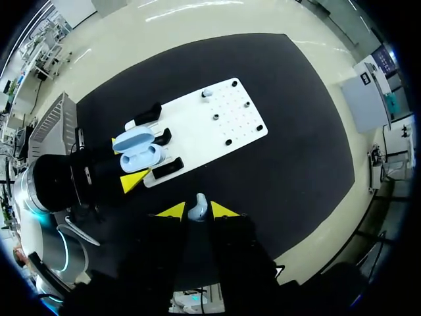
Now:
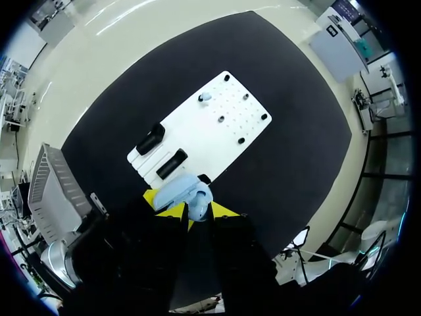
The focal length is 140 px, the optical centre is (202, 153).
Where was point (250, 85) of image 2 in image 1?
[256, 96]
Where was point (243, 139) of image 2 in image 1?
[230, 141]
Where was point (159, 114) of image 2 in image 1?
[164, 97]
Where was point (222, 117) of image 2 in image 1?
[217, 115]
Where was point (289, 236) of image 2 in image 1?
hidden
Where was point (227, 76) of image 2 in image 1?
[236, 82]
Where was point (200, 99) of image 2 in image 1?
[203, 95]
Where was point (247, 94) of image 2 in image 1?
[249, 103]
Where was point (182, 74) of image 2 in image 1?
[196, 71]
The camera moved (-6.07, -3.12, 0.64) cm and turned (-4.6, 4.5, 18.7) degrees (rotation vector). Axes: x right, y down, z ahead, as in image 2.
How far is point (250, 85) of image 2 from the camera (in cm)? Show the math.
Match in image 1: (256, 96)
Lens distortion: too large to triangulate
Estimated depth ≈ 28.9 cm
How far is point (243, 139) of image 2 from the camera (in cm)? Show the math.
Match in image 1: (230, 141)
Lens distortion: small
With the camera's turn undone = (230, 141) rotated by (4.6, -4.5, -18.7) degrees = (212, 123)
Disparity in x = 212 - 243 = -31 px
Pixels from centre = 212 - 202 = 10 px
Depth = (focal length * move right - pixels from centre * move ahead) / disparity = (140 * (-6.07) - 10 * 0.64) / (-31) = (-849.8 - 6.4) / (-31) = -856.2 / (-31) = 27.6 cm
